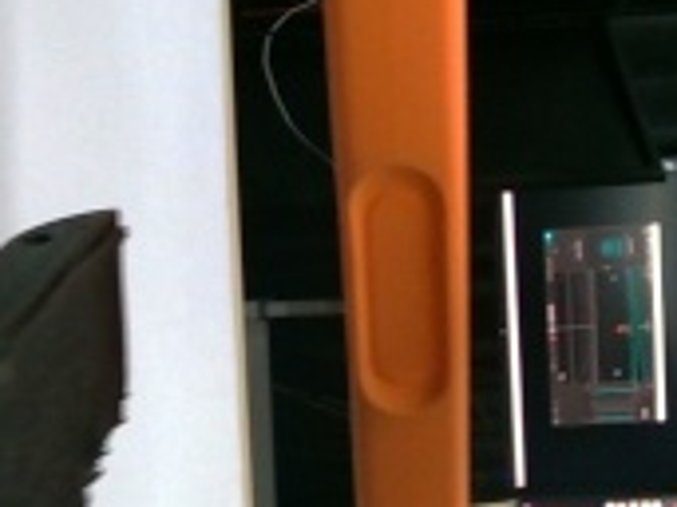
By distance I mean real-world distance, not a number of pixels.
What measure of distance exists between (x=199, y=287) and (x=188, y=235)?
0.026 metres

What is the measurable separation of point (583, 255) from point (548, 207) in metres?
0.095

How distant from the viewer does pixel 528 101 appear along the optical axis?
4.384 feet

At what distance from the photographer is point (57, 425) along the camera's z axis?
0.077m

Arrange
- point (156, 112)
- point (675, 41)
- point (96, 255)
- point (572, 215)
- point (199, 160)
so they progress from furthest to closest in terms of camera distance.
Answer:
point (675, 41) → point (572, 215) → point (199, 160) → point (156, 112) → point (96, 255)

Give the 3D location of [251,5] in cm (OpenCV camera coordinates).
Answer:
(-16.4, -47.0, 160.7)

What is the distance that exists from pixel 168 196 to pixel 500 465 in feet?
3.924

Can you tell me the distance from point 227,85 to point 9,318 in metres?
0.380

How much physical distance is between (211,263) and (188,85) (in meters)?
0.083

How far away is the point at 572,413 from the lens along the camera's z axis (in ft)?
4.634

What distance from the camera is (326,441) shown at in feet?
5.624

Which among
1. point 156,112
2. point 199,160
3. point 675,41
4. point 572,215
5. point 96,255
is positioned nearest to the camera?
point 96,255

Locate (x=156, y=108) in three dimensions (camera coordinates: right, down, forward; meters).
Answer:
(-0.072, -0.058, 0.341)

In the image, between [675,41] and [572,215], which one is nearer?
[572,215]

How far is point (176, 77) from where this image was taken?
1.190ft

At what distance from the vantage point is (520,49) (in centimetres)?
137.5

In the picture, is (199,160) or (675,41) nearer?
(199,160)

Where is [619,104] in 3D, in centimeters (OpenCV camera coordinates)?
(43.6, -23.1, 131.4)

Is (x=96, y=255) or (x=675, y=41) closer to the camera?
(x=96, y=255)

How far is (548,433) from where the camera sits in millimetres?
1421

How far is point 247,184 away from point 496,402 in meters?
0.578

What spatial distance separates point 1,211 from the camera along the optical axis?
22.3 cm

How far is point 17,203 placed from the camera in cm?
23.0
